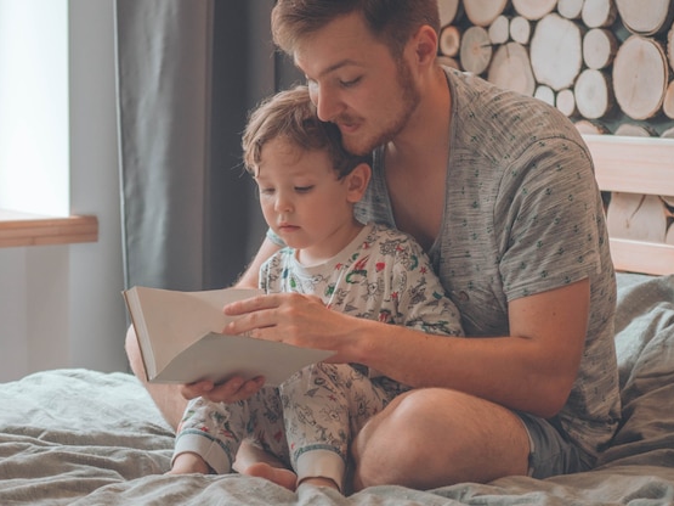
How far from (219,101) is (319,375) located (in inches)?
54.9

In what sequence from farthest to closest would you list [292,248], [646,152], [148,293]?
1. [646,152]
2. [292,248]
3. [148,293]

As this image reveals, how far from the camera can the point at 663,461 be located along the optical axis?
1666 mm

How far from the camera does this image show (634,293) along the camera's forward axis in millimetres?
2233

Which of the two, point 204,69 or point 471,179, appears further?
point 204,69

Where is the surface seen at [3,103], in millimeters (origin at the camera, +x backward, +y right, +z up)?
(-2978, -921, 410)

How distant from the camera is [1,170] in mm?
3011

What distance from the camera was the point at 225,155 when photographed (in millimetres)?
2910

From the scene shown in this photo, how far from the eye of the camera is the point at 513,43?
285cm

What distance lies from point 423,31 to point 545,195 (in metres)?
0.34

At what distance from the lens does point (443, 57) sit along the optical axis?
119 inches

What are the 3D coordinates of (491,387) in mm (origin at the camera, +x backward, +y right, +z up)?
(-1629, 232, -202)

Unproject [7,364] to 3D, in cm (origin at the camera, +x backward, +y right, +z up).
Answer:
(-297, -91, -31)

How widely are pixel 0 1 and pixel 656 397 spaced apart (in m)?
2.06

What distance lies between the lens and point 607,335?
1796mm

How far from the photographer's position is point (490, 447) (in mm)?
1547

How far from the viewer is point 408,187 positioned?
1.88 metres

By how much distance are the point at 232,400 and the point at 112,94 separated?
1461mm

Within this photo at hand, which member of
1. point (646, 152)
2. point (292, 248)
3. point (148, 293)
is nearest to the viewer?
point (148, 293)

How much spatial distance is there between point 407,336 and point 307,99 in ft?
1.59

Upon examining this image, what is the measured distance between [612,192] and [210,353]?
1508 mm

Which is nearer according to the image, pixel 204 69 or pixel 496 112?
pixel 496 112

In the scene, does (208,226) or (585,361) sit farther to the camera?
(208,226)
